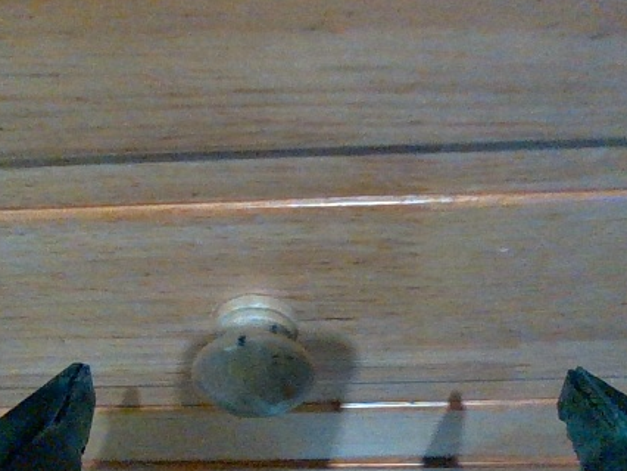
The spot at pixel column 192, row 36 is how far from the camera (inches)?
3.1 inches

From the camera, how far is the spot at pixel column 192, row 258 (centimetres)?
10.6 centimetres

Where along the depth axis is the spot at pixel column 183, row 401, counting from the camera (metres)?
0.141 metres

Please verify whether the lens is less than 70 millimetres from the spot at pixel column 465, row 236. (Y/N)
N

